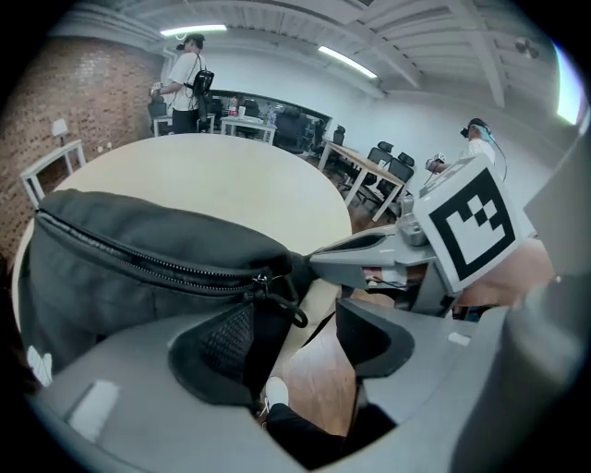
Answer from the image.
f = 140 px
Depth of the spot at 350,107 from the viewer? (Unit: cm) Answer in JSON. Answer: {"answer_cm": 301.0}
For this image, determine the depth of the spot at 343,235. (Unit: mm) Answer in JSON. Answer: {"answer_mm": 279}
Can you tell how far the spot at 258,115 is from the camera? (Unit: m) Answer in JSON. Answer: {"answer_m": 2.940}
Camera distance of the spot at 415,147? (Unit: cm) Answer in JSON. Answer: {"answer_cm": 190.2}
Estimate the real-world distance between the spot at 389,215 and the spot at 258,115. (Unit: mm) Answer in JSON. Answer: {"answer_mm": 3959}
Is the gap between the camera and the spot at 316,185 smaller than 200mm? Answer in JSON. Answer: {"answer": false}
